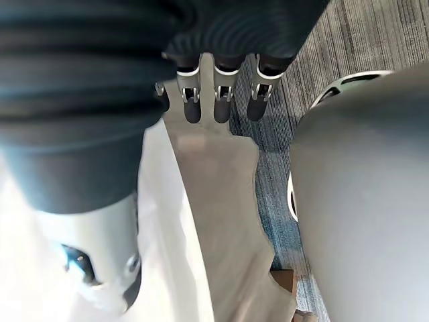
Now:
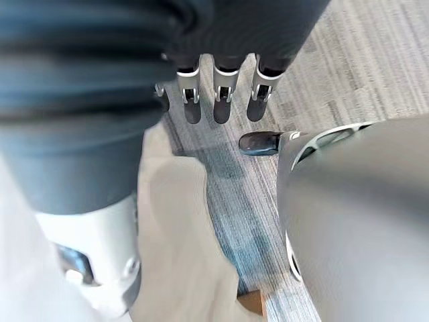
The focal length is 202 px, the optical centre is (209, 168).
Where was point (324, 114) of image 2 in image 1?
hidden
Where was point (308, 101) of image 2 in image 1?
hidden
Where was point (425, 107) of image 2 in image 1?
out of view
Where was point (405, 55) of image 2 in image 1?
out of view
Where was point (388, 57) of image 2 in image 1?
out of view
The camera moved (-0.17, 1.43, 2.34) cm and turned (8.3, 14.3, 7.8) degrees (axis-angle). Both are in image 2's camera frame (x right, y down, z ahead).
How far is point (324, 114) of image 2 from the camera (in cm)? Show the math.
Same point in image 1: hidden, so can't triangulate
Depth ≈ 56.6 cm
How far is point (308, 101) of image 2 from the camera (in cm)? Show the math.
Same point in image 1: hidden, so can't triangulate
Depth ≈ 57.1 cm
